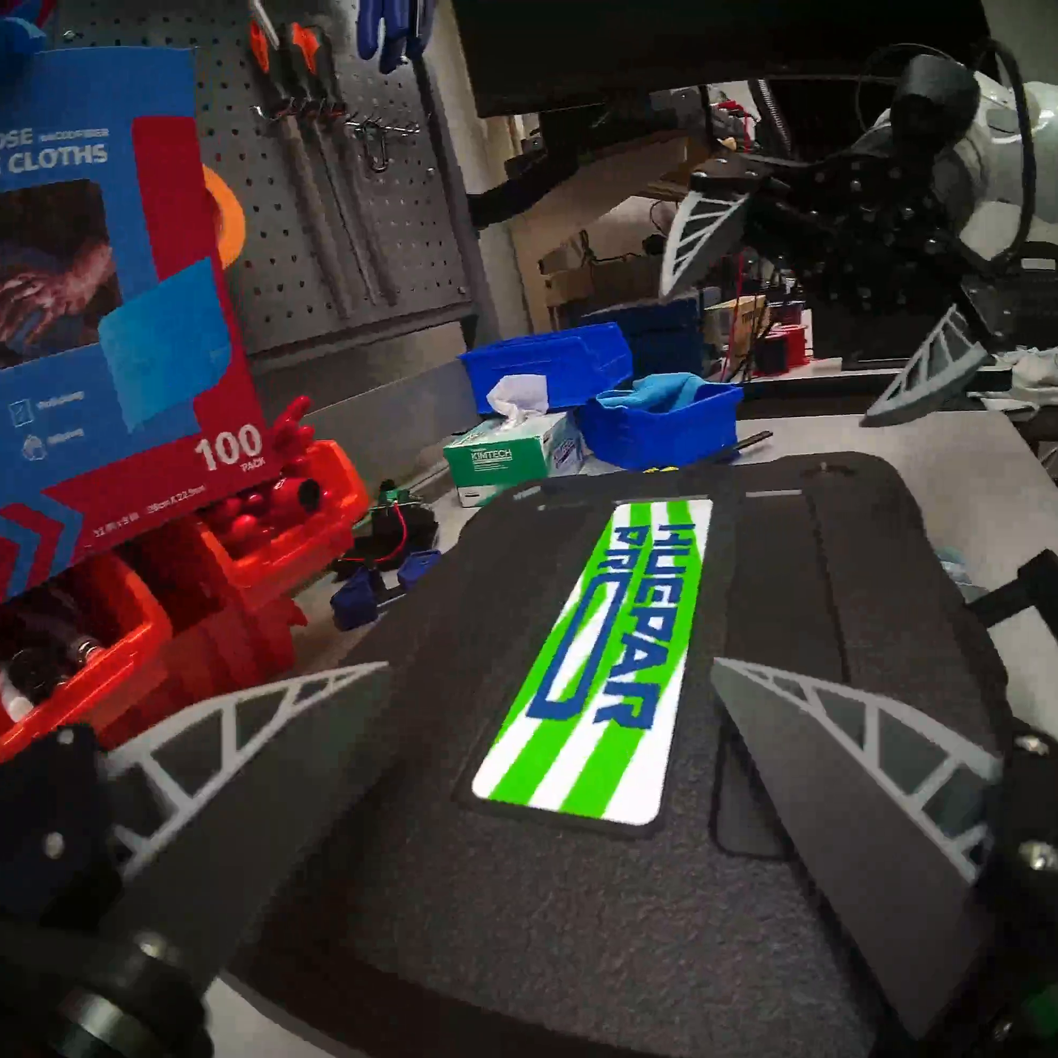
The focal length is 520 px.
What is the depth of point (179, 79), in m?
0.19
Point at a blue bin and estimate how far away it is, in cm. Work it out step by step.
Position in the image: (582, 361)
Edge pixels: (542, 334), (554, 409)
Size in pixels = sqrt((554 - 542)^2 + (409 - 334)^2) = 76 px
Physical size ≈ 8.5 cm
Distance from the camera = focal length * physical size / size in pixels = 520 * 8.5 / 76 = 58.2 cm
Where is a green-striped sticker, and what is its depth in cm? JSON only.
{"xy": [582, 744], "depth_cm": 11.7}
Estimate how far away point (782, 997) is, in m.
0.06
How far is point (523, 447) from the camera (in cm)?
54.3
